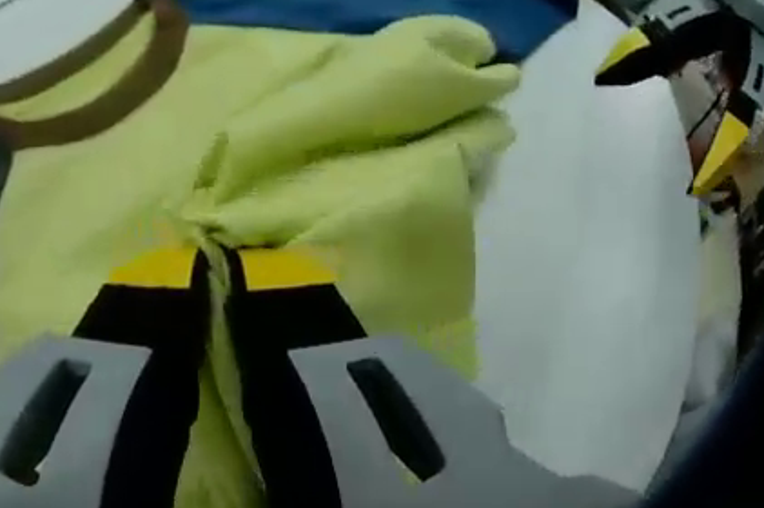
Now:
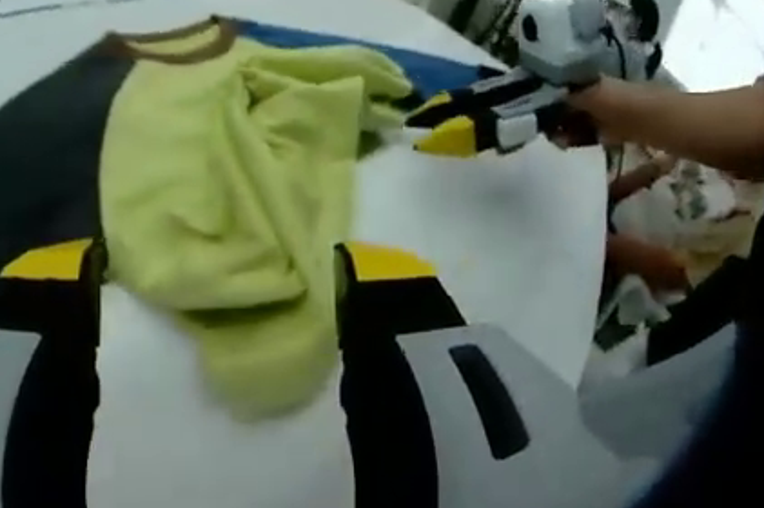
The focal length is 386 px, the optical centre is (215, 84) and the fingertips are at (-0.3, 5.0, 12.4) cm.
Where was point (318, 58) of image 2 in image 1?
[351, 68]
